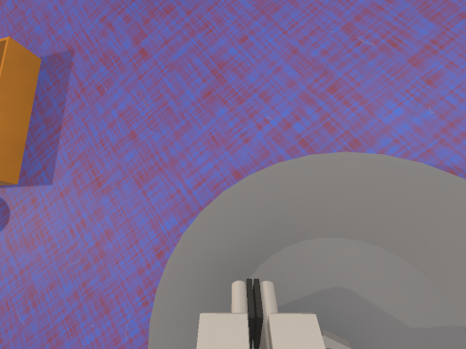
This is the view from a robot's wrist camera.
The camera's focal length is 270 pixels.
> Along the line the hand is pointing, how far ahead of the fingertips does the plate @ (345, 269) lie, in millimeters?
Approx. 9 mm.
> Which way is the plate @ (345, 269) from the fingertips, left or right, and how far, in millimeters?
42 mm to the right.
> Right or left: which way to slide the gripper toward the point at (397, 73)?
Right.
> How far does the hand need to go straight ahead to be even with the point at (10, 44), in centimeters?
Approx. 14.9 cm.
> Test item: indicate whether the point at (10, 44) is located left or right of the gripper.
Left.
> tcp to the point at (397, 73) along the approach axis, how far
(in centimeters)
Approx. 7.3 cm.
